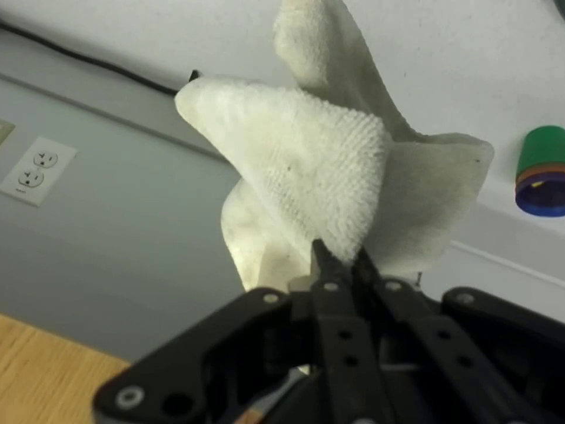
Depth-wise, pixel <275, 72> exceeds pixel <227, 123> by 52.0 cm.
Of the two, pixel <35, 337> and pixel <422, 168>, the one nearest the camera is pixel <422, 168>.
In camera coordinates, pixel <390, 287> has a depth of 13.0 cm.
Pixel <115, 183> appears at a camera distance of 66.9 cm.
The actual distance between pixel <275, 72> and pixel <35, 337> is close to 56.6 cm.
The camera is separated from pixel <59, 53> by 77.1 cm.
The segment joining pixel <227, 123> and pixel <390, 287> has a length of 8.8 cm.
